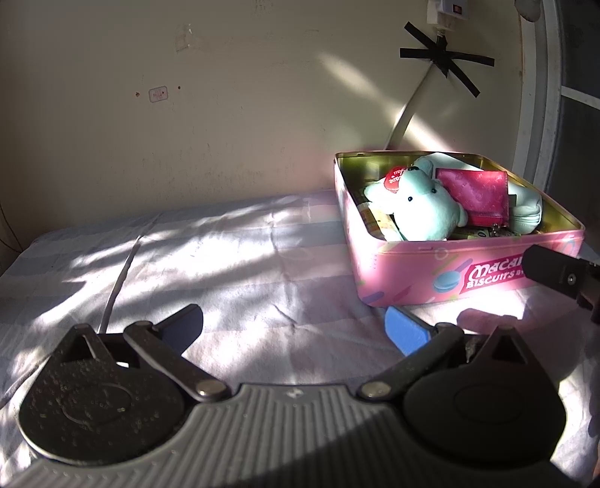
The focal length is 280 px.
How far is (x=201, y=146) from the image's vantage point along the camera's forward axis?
1.461ft

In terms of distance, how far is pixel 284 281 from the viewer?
0.962ft

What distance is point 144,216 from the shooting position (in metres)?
0.48

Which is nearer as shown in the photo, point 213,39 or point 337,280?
point 337,280

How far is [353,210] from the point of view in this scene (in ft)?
0.89

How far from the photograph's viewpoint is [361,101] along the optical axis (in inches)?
16.82

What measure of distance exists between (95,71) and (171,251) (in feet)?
1.19

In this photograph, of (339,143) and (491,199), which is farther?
(339,143)

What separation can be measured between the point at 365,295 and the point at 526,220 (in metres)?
0.25

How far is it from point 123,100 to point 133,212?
8.77 inches

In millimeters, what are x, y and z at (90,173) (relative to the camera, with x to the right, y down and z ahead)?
(-396, -134, 434)

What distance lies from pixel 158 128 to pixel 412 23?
0.48 metres

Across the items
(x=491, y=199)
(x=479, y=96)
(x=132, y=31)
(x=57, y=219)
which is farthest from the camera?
(x=57, y=219)

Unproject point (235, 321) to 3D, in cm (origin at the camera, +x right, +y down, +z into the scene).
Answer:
(-5.4, 7.5, 25.1)

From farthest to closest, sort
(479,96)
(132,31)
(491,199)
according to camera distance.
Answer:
(479,96) → (132,31) → (491,199)

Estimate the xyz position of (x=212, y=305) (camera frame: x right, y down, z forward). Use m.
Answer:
(-0.081, 0.064, 0.270)

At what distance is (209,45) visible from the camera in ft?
1.15

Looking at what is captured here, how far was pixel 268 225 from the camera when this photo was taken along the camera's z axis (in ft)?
1.33

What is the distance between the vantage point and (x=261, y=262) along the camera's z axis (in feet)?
1.07

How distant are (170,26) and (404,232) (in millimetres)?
461

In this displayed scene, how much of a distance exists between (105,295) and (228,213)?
237mm

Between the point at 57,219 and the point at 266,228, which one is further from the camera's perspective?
the point at 57,219

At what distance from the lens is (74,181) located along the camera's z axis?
434 millimetres
